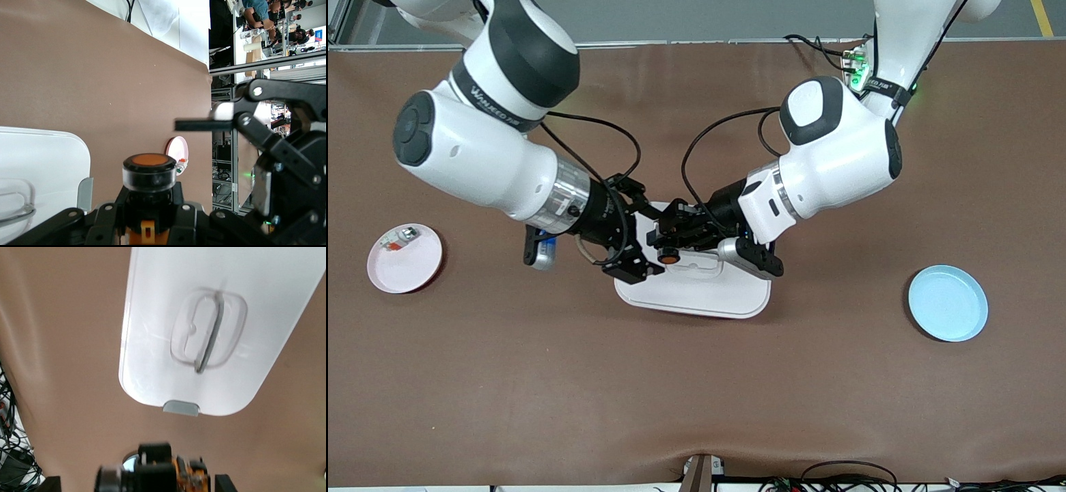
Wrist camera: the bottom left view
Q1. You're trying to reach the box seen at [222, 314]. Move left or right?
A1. Right

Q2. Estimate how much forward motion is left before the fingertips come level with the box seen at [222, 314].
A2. 17.6 cm

